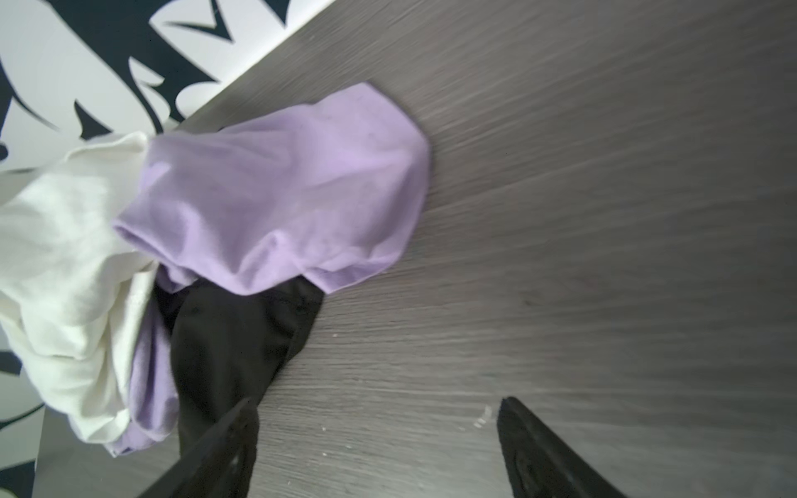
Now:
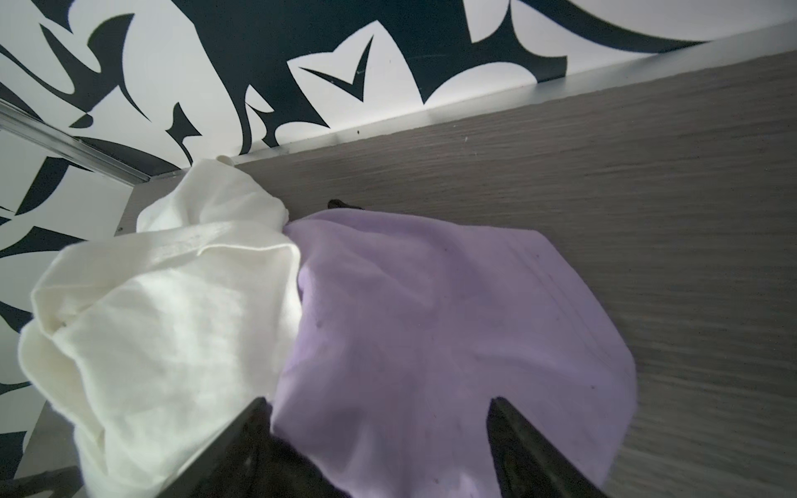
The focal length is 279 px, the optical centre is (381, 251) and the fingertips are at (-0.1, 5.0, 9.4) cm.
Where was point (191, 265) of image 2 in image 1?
[59, 169]
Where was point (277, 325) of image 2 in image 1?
[135, 190]
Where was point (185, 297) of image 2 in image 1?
[57, 193]
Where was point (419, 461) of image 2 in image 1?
[249, 241]
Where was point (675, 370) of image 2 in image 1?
[456, 138]
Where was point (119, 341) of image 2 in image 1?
[8, 237]
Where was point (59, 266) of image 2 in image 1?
out of view
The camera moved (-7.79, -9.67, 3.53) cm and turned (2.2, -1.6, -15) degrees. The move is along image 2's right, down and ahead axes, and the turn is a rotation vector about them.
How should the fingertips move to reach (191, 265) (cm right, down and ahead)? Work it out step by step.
In image 1: (59, 169)
Lens distortion: small
Corrected for the turn = (59, 169) rotated by (-2.2, 1.6, 15) degrees = (110, 107)
Disparity in y = 107 - 265 = -158 px
Pixels from centre = 107 - 251 = -144 px
Depth = (focal length · move down - pixels from centre · move ahead) / disparity = (279 · (-9.67) - (-144) · 3.53) / (-158) = (-2697.93 - (-508.32)) / (-158) = -2189.61 / (-158) = 13.9 cm
Right of the camera = (x - centre x) · depth / focal length = (191 - 381) · 13.9 / 279 = -9.5 cm
Down from the camera = (y - centre y) · depth / focal length = (265 - 251) · 13.9 / 279 = 0.7 cm
From the fingertips = (right, down, depth) - fingertips = (-9.5, 0.7, 13.9) - (-0.1, 5.0, 9.4) = (-9.4, -4.3, 4.5) cm
Between the fingers? no
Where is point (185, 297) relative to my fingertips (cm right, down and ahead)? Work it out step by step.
In image 1: (57, 193)
Lens distortion: small
Corrected for the turn = (57, 193) rotated by (-2.2, 1.6, 15) degrees = (102, 128)
Disparity in y = 128 - 297 = -169 px
Pixels from centre = 128 - 251 = -123 px
Depth = (focal length · move down - pixels from centre · move ahead) / disparity = (279 · (-9.67) - (-123) · 3.53) / (-169) = (-2697.93 - (-434.19)) / (-169) = -2263.74 / (-169) = 13.4 cm
Right of the camera = (x - centre x) · depth / focal length = (185 - 381) · 13.4 / 279 = -9.4 cm
Down from the camera = (y - centre y) · depth / focal length = (297 - 251) · 13.4 / 279 = 2.2 cm
From the fingertips = (right, down, depth) - fingertips = (-9.4, 2.2, 13.4) - (-0.1, 5.0, 9.4) = (-9.3, -2.8, 4.0) cm
Between the fingers? no
